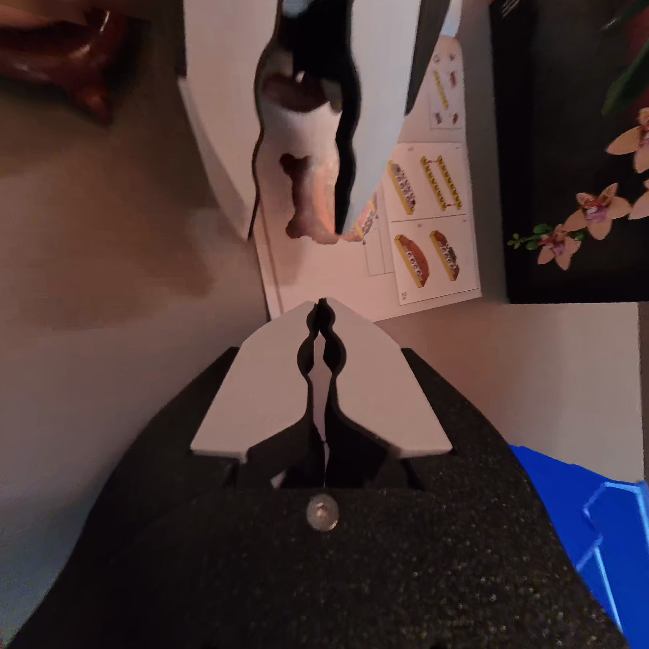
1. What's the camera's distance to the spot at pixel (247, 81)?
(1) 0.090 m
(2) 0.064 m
(1) 0.090 m
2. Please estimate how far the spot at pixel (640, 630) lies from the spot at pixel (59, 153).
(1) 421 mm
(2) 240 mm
(1) 421 mm
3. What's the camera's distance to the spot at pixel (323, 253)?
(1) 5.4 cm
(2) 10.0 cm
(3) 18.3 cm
(3) 18.3 cm
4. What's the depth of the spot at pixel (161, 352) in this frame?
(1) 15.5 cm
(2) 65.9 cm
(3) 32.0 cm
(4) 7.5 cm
(1) 15.5 cm
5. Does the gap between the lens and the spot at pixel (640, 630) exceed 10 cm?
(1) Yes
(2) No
(1) Yes
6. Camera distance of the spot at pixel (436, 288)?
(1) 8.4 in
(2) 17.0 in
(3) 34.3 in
(1) 8.4 in
